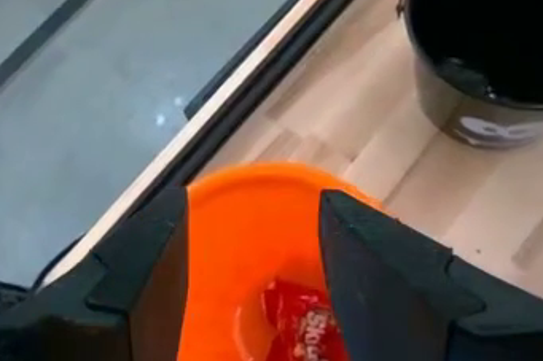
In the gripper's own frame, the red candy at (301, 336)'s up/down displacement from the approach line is 21.1 cm down.
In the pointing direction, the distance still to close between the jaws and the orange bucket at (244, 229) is 21.3 cm.
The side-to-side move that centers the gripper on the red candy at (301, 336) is 5.5 cm right.
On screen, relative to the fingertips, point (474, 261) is lower.
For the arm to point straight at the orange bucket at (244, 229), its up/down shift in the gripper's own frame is 13.7 cm down.
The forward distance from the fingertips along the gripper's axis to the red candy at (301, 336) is 19.2 cm.
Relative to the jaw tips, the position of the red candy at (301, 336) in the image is lower.
